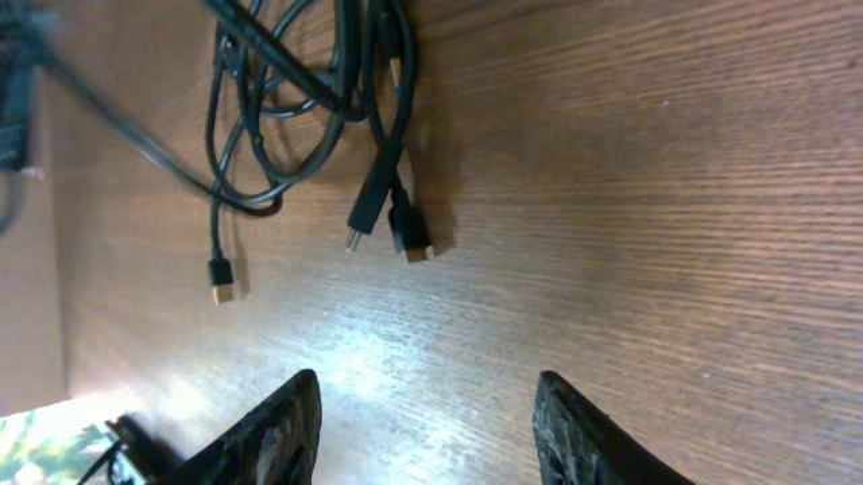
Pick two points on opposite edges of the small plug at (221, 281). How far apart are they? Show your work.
True span ≈ 3.3 cm
Edges: (217, 259), (226, 302)
Span in the image = √((226 - 217)² + (302 - 259)²) = 44 px
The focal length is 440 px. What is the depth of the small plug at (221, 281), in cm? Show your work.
Depth = focal length · true span / span in the image = 440 · 3.3 / 44 = 33.0 cm
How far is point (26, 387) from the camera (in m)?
0.740
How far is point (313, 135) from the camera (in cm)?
25.3
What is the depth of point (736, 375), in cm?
12.4
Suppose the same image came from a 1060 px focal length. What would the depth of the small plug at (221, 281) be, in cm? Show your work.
Depth = focal length · true span / span in the image = 1060 · 3.3 / 44 = 79.5 cm
